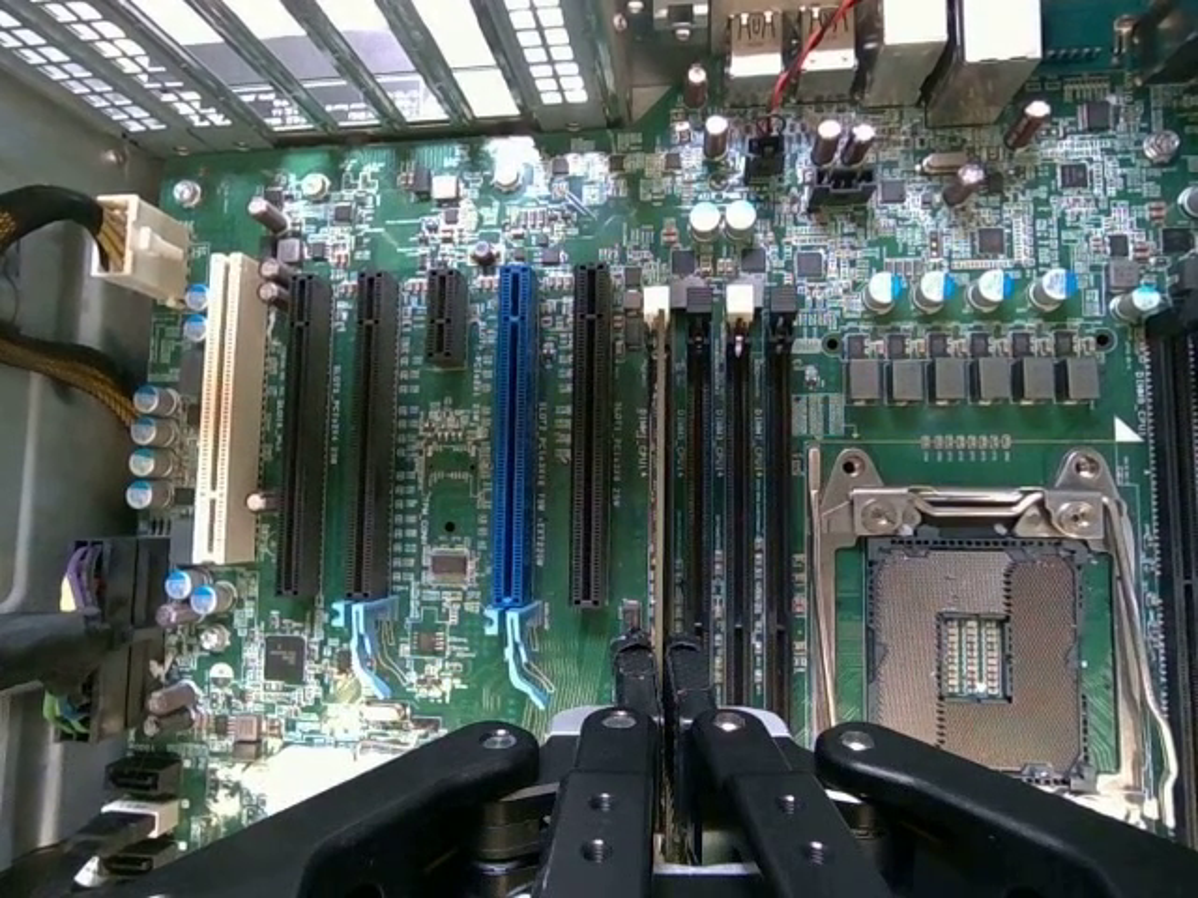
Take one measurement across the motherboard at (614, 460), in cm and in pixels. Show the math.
Physical span ≈ 27.0 cm
Edge pixels: (136, 469), (1154, 451)
Span in pixels = √((1154 - 136)² + (469 - 451)²) = 1018 px
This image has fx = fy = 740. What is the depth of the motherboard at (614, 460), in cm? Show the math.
Distance from the camera = focal length × physical span / span in pixels = 740 × 27.0 / 1018 = 19.6 cm
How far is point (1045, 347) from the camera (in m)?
0.185
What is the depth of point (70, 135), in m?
0.201
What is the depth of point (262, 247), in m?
0.216
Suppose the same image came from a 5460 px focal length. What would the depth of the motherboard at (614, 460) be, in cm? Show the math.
Distance from the camera = focal length × physical span / span in pixels = 5460 × 27.0 / 1018 = 144.8 cm
